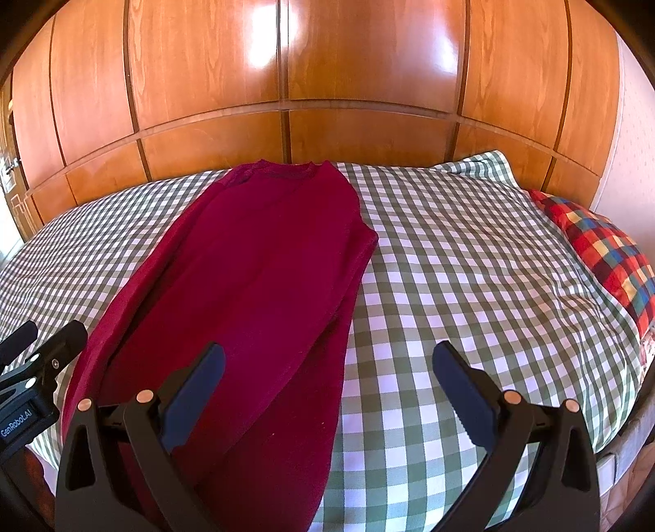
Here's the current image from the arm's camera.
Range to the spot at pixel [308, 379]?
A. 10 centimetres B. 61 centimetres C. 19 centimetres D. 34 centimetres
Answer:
C
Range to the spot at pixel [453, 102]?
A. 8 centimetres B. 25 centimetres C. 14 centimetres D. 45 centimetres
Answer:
D
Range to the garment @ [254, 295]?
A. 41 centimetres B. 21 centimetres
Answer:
B
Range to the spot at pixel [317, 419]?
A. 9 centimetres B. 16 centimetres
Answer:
B
